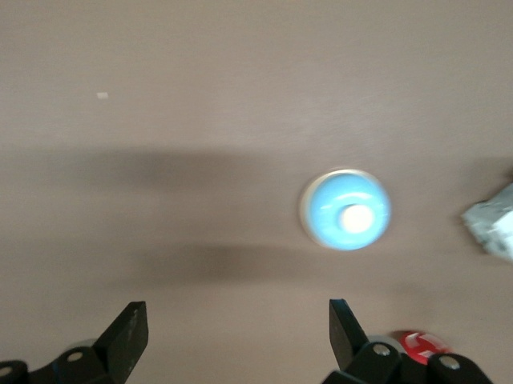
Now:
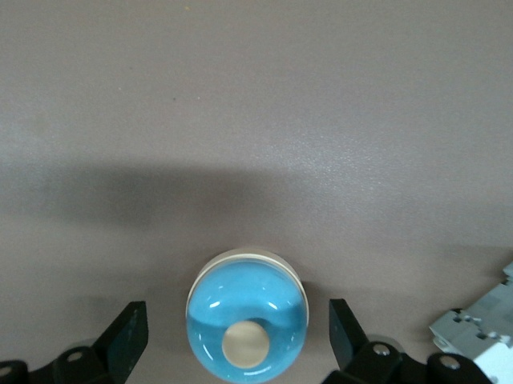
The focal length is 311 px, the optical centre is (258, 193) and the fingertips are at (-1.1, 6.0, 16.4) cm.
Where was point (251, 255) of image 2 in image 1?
[340, 171]
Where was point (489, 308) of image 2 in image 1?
[506, 196]
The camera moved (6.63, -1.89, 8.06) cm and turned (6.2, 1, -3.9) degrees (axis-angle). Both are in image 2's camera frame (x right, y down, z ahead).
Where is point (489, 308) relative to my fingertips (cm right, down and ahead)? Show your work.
Same point in image 1: (506, 196)
Lens distortion: small
Without the rotation = (506, 196) rotated by (-6.2, -1, 3.9) degrees = (498, 246)
Shift in y = 246 - 308 = -62 px
Pixels from centre = 246 - 193 = 53 px
Depth = (focal length * move down - pixels from centre * move ahead) / shift = (311 * (-1.89) - 53 * 8.06) / (-62) = (-587.79 - 427.18) / (-62) = -1014.97 / (-62) = 16.4 cm
Right of the camera ~ 12.3 cm
Down from the camera ~ 6.2 cm
Offset = (right, down, depth) - fingertips = (12.3, 6.2, 16.4) - (-1.1, 6.0, 16.4) = (13.4, 0.2, 0.0) cm
Would the fingertips close on that exact spot? no
